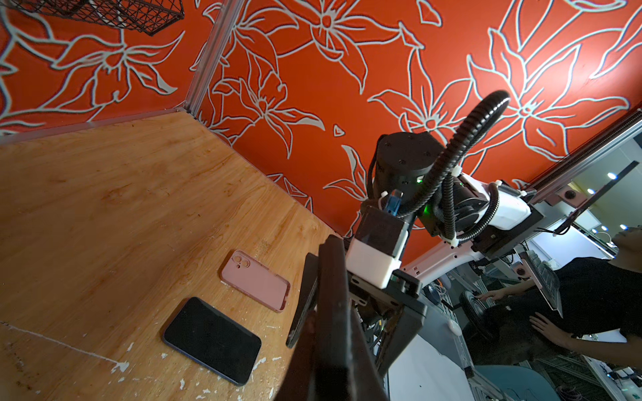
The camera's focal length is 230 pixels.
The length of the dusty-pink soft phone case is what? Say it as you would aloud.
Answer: One hundred fifty millimetres
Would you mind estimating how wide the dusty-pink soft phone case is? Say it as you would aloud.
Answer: Seventy millimetres
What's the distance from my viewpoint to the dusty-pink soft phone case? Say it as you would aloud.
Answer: Four hundred seventy-seven millimetres
